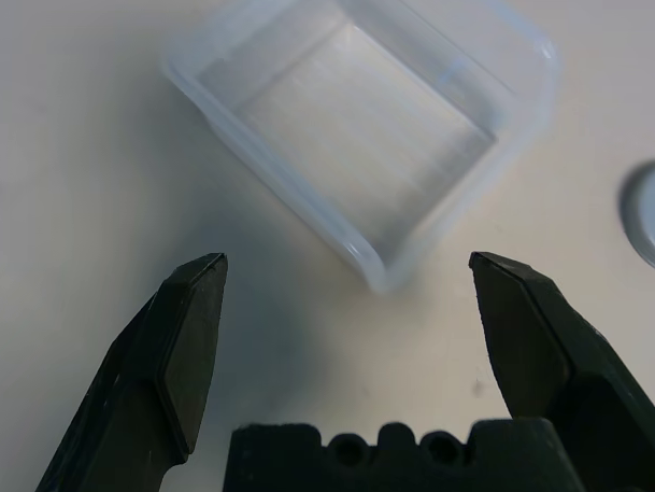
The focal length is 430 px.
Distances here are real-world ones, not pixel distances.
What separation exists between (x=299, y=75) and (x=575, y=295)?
0.14m

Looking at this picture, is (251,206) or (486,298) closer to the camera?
(486,298)

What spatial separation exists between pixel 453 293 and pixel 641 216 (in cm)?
8.1

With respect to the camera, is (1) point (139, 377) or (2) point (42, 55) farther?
(2) point (42, 55)

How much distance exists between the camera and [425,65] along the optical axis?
18.7 centimetres

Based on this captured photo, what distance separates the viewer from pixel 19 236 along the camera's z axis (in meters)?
0.16

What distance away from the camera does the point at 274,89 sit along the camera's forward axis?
182 millimetres

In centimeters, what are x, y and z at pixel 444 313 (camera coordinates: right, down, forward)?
(4.4, 2.5, 16.0)

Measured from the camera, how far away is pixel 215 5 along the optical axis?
0.19 meters

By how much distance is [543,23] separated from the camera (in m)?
0.20

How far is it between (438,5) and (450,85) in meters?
0.04

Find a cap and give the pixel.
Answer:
(651, 214)

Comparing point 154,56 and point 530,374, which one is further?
point 154,56

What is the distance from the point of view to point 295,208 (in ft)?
0.55

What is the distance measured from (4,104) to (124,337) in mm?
155

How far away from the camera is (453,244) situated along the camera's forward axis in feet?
0.55

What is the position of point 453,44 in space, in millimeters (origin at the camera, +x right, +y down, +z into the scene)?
(56, -90, 189)

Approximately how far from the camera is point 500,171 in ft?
0.58
